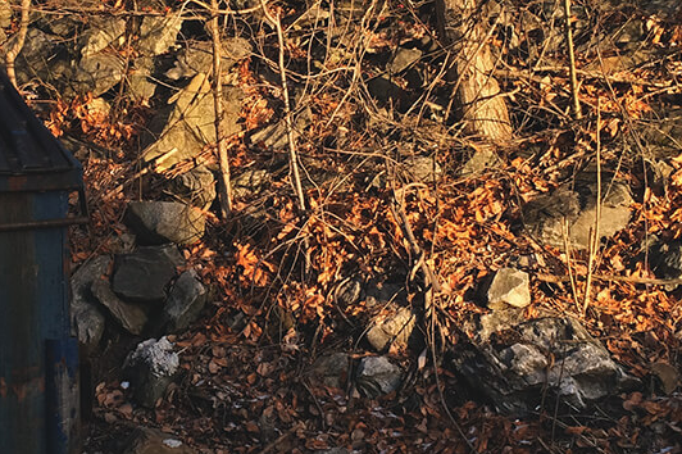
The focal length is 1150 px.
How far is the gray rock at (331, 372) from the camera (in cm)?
723.4
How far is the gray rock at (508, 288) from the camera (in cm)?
735.9
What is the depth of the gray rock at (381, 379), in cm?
707.8
